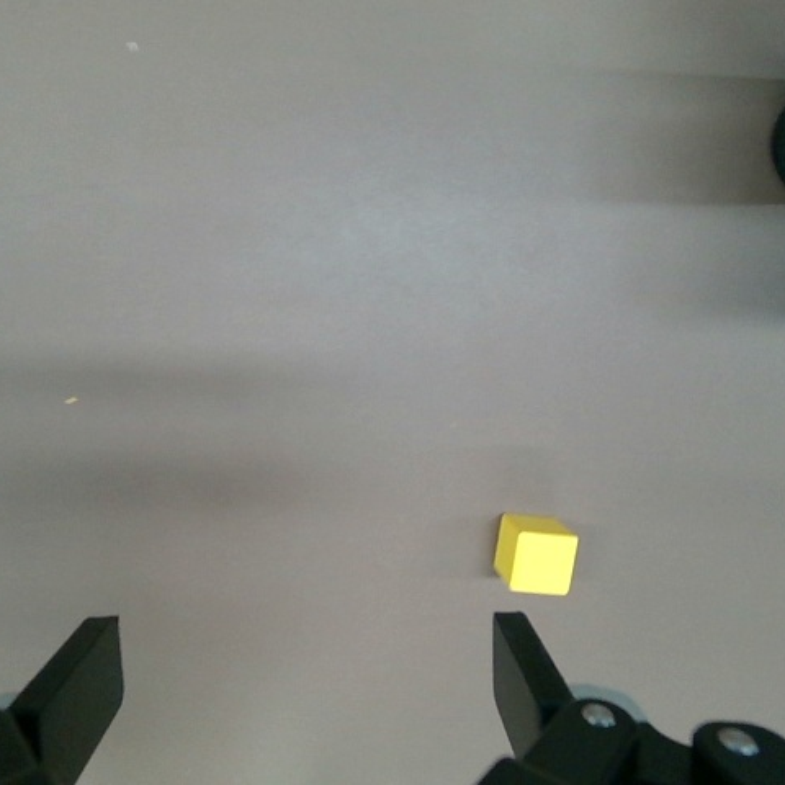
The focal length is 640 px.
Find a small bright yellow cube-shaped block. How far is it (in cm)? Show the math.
Pixel: (535, 555)
Edges: (497, 548), (575, 561)
Size in the image = √((575 − 497)² + (561 − 548)²) = 79 px
Actual size ≈ 6.2 cm
Distance from the camera = focal length × actual size / size in the image = 640 × 6.2 / 79 = 50.2 cm
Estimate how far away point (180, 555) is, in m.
0.53
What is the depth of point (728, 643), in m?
0.58
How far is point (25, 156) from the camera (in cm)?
47.6
